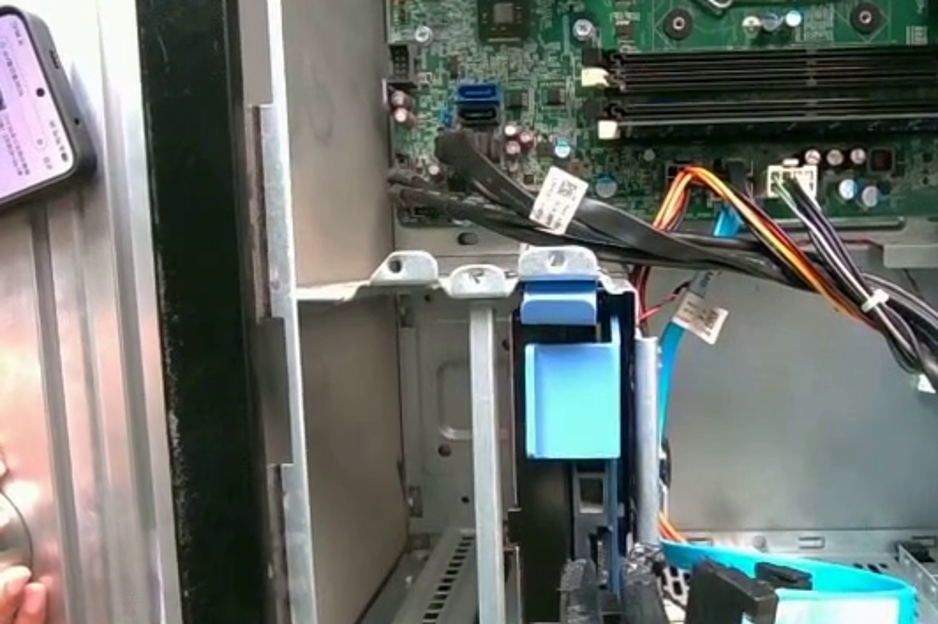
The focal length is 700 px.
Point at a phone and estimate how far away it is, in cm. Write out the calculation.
Location: (27, 115)
Opposite edges: (48, 30), (48, 189)
Span in pixels = 189 - 30 = 159 px
Real span ≈ 7.1 cm
Distance = focal length × real span / span in pixels = 700 × 7.1 / 159 = 31.3 cm
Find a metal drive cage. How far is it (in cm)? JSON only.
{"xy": [483, 286], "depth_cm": 15.4}
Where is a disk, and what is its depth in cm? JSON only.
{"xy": [575, 390], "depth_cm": 15.6}
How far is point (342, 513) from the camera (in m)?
0.23
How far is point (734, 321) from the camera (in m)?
0.31
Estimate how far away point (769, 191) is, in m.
0.27
